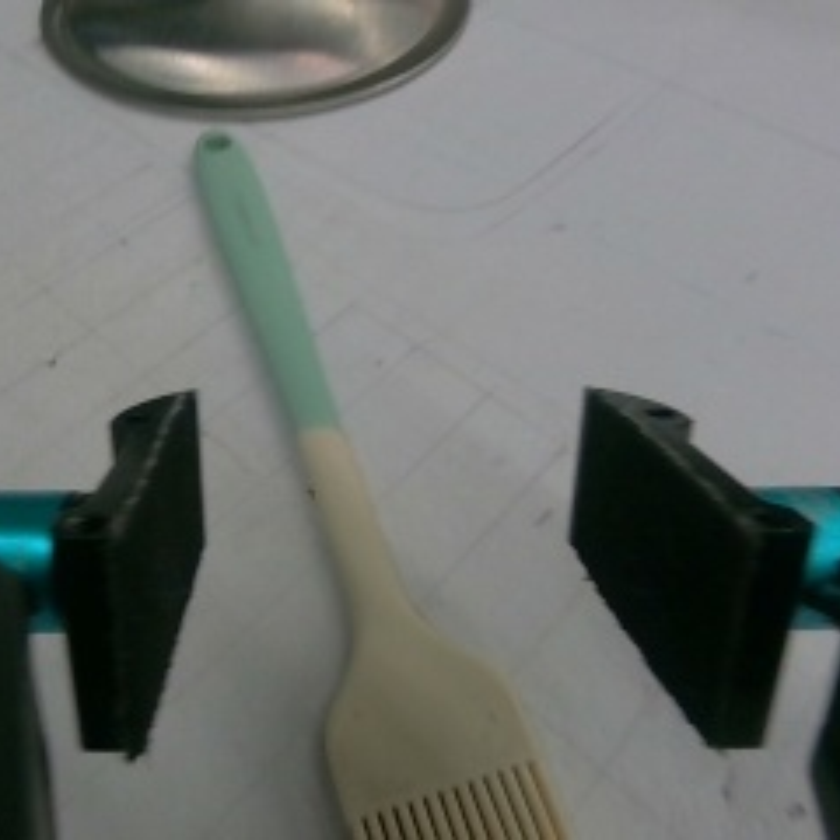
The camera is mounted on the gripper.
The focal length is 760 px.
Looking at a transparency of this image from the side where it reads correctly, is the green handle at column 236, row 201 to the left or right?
left
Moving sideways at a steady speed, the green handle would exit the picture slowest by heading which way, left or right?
right
